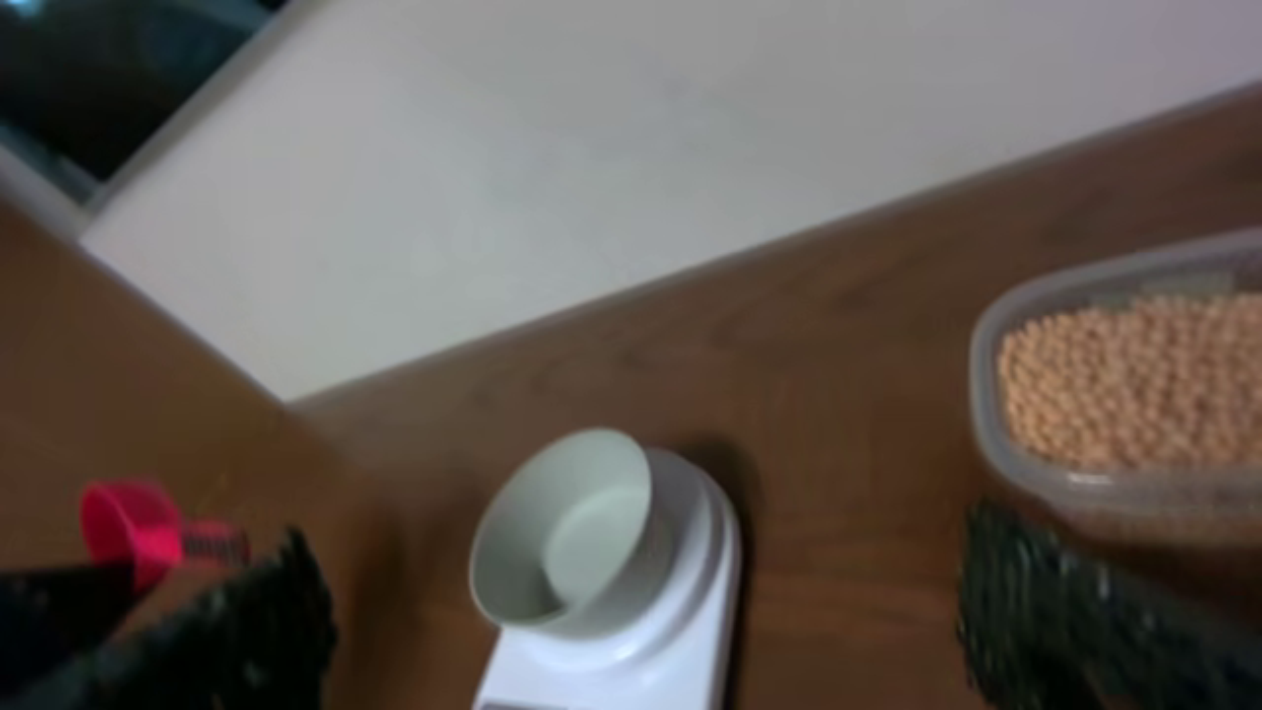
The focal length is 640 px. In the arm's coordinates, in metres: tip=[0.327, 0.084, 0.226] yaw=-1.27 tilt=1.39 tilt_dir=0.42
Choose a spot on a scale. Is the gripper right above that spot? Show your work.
Scale: pixel (651, 667)
Where the gripper would land: below the image
Error right in the image ≈ -0.117 m
Error up in the image ≈ 0.110 m
Image right, in the arm's axes = (cos(yaw), sin(yaw)) = (cos(-1.27), sin(-1.27)) = (0.296, -0.955)
Image up, in the arm's axes = (-sin(yaw), cos(yaw)) = (0.955, 0.296)
Move = error right * image right + error up * image up = -0.117 * (0.296, -0.955) + 0.110 * (0.955, 0.296) = (0.070, 0.144) m
Target = tip + move = (0.327, 0.084) + (0.070, 0.144) = (0.397, 0.228) m
Distance to move = sqrt(0.070^2 + 0.144^2) = 0.160 m
Lined up (within 0.02 m)? 0.160 >= 0.02, so no
